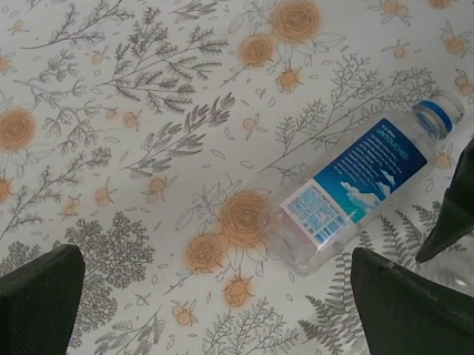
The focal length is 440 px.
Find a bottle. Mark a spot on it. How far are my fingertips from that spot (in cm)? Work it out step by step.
Where the fingertips would meet: at (214, 255), depth ≈ 14.9 cm
Bottle: at (310, 219), depth ≈ 28.0 cm
Forward = object depth - fingertip depth = 28.0 - 14.9 = 13.1 cm
Right of the fingertips ≈ 6.3 cm
Down from the fingertips ≈ -0.7 cm
Distance = √(forward² + right² + down²) = √(13.1² + 6.3² + (-0.7)²) = 14.6 cm
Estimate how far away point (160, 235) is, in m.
0.349
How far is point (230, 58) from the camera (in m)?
0.367
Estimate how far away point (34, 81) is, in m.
0.390
